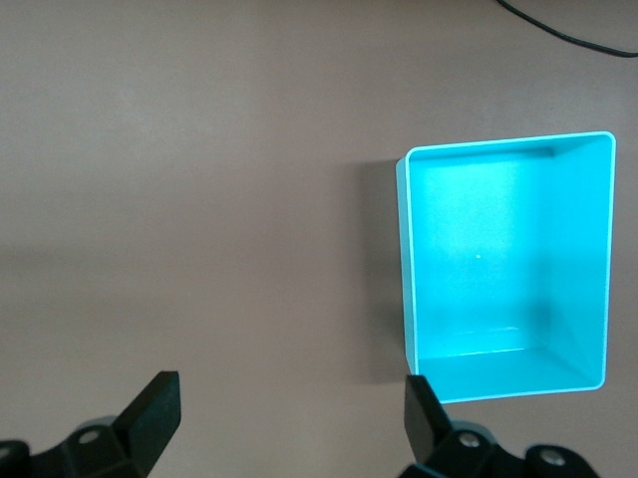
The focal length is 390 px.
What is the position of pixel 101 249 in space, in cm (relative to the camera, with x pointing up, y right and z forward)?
(-1.3, -31.6, 54.9)

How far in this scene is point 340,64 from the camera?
51.4 cm

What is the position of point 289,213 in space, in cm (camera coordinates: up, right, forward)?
(3.8, -4.5, 54.6)

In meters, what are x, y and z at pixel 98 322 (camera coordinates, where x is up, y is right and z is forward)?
(-0.121, -0.331, 0.567)

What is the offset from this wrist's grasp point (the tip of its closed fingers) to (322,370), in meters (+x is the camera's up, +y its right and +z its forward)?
(-0.139, 0.012, 0.422)

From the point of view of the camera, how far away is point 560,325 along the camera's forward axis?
1.827ft

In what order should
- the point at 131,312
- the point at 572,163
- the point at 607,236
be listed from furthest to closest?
the point at 131,312 > the point at 572,163 > the point at 607,236

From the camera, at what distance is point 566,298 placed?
21.33 inches

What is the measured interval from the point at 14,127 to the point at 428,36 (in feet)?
1.879

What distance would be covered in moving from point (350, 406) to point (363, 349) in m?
0.098

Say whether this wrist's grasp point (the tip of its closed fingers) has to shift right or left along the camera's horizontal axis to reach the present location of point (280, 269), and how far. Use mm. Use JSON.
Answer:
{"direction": "left", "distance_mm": 48}

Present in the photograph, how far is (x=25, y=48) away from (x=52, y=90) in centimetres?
5.9

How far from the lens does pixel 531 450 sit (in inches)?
3.90

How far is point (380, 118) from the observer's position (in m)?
0.527

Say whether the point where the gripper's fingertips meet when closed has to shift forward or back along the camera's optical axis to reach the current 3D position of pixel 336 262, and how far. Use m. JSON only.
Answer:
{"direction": "forward", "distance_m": 0.395}

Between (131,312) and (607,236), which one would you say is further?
(131,312)

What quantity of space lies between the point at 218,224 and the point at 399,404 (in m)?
0.389

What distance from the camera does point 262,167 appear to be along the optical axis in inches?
21.06

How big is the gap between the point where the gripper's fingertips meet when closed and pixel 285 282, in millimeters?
401

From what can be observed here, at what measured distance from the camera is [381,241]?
0.555 m

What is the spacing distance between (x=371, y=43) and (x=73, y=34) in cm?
39.3

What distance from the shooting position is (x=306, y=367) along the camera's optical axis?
1.919 ft

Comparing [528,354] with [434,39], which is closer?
[434,39]

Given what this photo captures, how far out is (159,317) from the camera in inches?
22.35

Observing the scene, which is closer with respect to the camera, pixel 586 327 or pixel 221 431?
pixel 586 327

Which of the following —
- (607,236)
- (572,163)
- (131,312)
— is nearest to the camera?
(607,236)

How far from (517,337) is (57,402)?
0.712m
